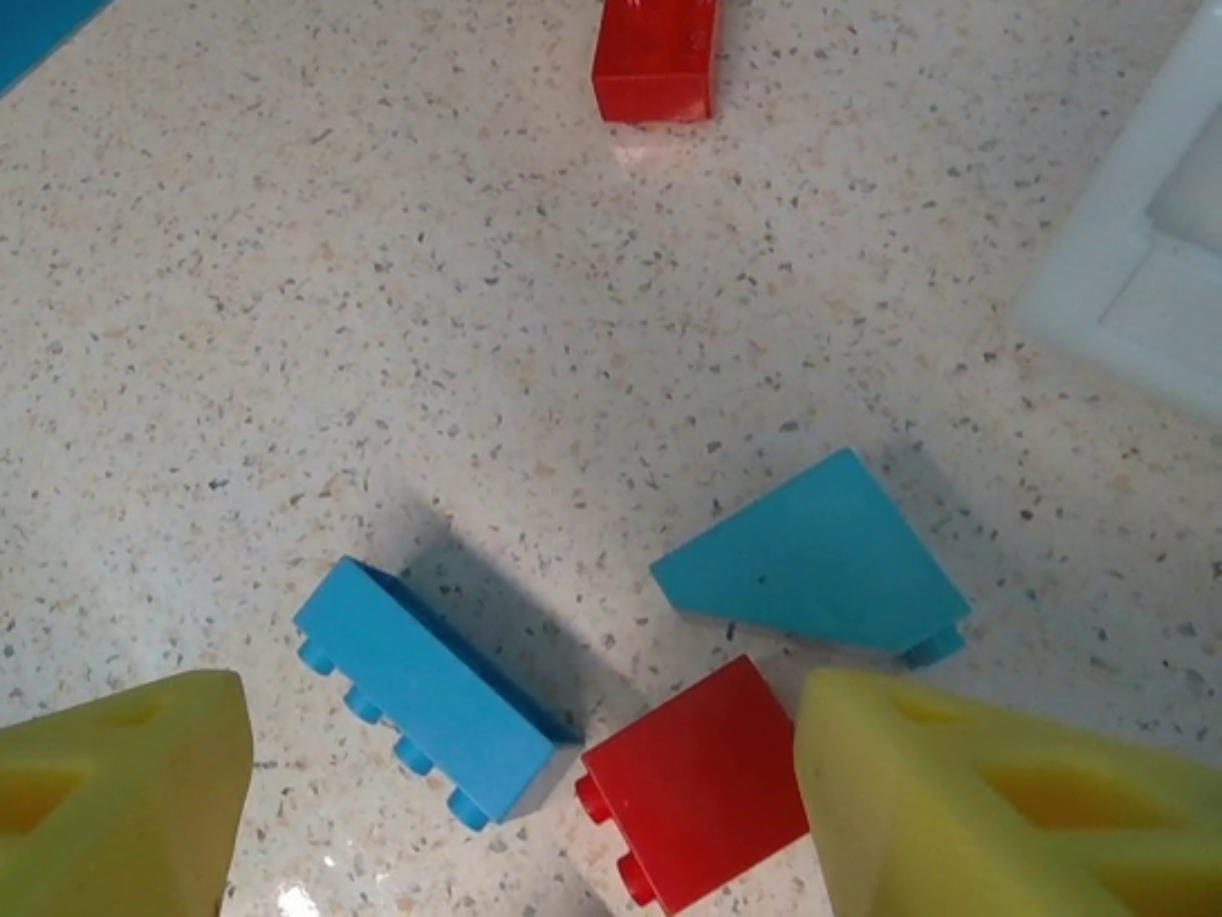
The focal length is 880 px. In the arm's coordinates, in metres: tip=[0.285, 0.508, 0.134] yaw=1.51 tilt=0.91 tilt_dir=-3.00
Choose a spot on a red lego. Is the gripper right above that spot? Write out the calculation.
Red lego: at (696, 788)
Where the gripper would land: (630, 746)
Gap right in the image ≈ 0.011 m
Gap up in the image ≈ -0.007 m
Image right, in the arm's axes = (cos(yaw), sin(yaw)) = (cos(1.51), sin(1.51)) = (0.061, 0.998)
Image up, in the arm's axes = (-sin(yaw), cos(yaw)) = (-0.998, 0.061)
Move = gap right × image right + gap up × image up = 0.011 × (0.061, 0.998) + (-0.007) × (-0.998, 0.061) = (0.008, 0.011) m
Target = tip + move = (0.285, 0.508) + (0.008, 0.011) = (0.293, 0.519) m
Length of the move = √(0.008² + 0.011²) = 0.014 m
Lined up (within 0.02 m)? 0.014 < 0.02, so yes
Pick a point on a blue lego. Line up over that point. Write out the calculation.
Blue lego: at (467, 725)
Where the gripper would land: (630, 746)
Gap right in the image ≈ -0.033 m
Gap up in the image ≈ 0.004 m
Image right, in the arm's axes = (cos(yaw), sin(yaw)) = (cos(1.51), sin(1.51)) = (0.061, 0.998)
Image up, in the arm's axes = (-sin(yaw), cos(yaw)) = (-0.998, 0.061)
Move = gap right × image right + gap up × image up = -0.033 × (0.061, 0.998) + 0.004 × (-0.998, 0.061) = (-0.006, -0.033) m
Target = tip + move = (0.285, 0.508) + (-0.006, -0.033) = (0.279, 0.475) m
Length of the move = √((-0.006)² + (-0.033)²) = 0.034 m
Already lined up (within 0.02 m)? 0.034 ≥ 0.02, so no
